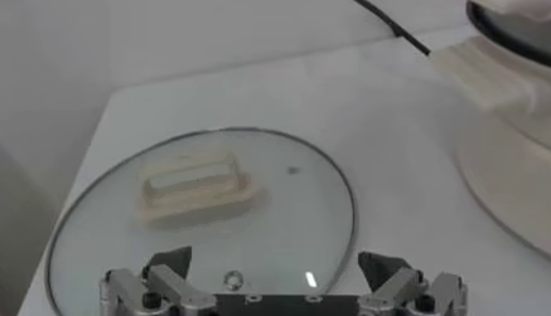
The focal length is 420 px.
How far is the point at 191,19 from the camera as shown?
23.33 inches

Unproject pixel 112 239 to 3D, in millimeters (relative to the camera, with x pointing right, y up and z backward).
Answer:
(-148, -74, -369)

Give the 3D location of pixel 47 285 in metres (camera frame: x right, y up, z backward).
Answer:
(-0.191, -0.106, -0.335)

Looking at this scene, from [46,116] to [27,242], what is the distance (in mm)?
292

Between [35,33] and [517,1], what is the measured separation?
0.587 metres

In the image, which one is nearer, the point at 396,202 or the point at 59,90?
the point at 396,202

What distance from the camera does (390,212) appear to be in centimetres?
36.9

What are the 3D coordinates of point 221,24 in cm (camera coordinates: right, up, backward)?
(-8.0, 19.6, -60.5)

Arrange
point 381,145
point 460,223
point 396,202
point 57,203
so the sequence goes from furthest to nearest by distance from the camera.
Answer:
point 57,203 > point 381,145 > point 396,202 > point 460,223

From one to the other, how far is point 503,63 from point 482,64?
0.045ft

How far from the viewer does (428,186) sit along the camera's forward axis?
390 millimetres

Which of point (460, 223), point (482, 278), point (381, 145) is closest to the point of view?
point (482, 278)

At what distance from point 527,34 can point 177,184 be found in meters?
0.279

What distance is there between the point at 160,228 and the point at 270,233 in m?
0.102

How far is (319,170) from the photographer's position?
419mm

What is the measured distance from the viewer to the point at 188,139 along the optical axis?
48.5cm

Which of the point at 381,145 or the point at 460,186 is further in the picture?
the point at 381,145

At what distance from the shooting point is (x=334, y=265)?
326mm

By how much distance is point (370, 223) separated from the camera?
0.363m

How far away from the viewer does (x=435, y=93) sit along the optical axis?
0.517 meters

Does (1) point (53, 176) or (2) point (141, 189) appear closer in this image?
(2) point (141, 189)

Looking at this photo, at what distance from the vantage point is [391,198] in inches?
15.09

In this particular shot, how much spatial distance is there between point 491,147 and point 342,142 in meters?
0.161
